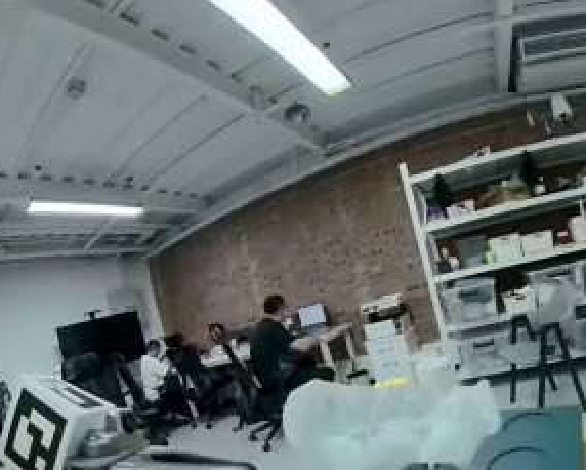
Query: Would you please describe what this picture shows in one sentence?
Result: A tilted view of an office or workshop shows people sitting at desks by a brick wall, with storage shelves on the right and translucent plastic in the foreground.
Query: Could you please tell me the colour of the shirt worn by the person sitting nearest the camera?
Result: The person's shirt is black.
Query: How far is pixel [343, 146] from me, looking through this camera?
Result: Around 3.6 m.
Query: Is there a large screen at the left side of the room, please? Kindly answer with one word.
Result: Yes
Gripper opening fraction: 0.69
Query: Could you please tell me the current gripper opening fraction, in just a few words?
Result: It is 0.69.
